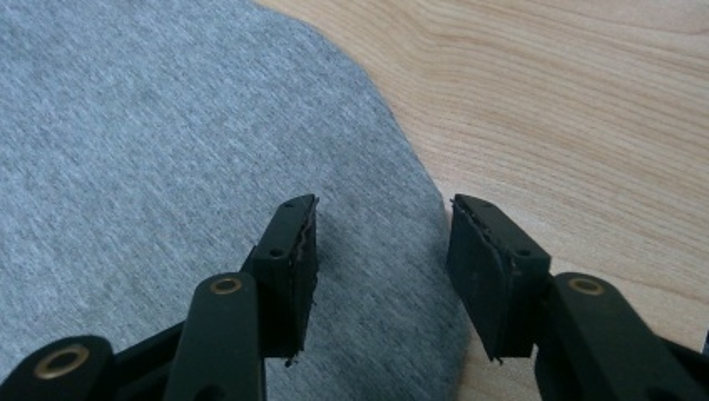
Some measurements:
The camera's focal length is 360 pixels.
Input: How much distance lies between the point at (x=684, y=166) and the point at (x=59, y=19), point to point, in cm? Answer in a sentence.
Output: The actual distance between the point at (x=684, y=166) and the point at (x=59, y=19) is close to 21.5 cm.
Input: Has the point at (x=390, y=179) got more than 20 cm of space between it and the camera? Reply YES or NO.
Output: NO
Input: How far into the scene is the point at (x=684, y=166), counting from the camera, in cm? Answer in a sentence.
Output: From the lens, the point at (x=684, y=166) is about 11.5 cm away.
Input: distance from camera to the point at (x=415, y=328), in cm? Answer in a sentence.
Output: The point at (x=415, y=328) lies at roughly 10.3 cm from the camera.
